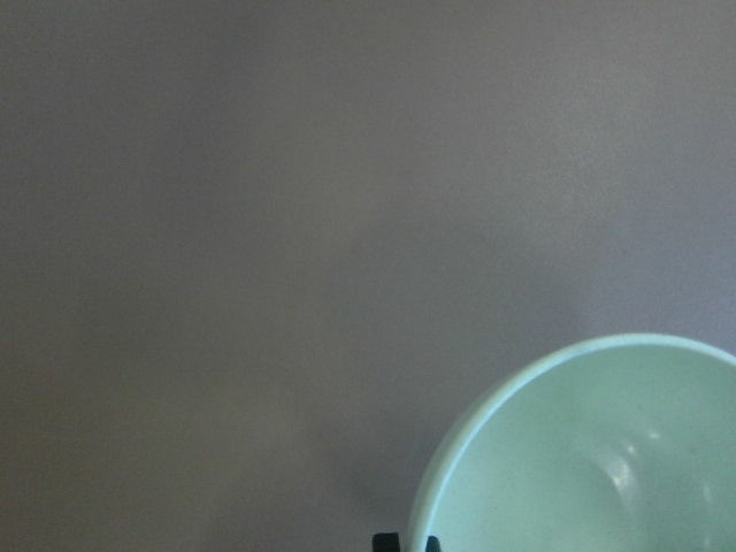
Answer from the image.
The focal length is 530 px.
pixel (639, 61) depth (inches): 11
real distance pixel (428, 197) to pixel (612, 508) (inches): 6
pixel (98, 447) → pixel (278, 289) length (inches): 4
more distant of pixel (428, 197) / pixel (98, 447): pixel (428, 197)
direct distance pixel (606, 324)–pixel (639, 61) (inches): 6
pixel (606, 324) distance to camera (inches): 10
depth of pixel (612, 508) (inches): 8
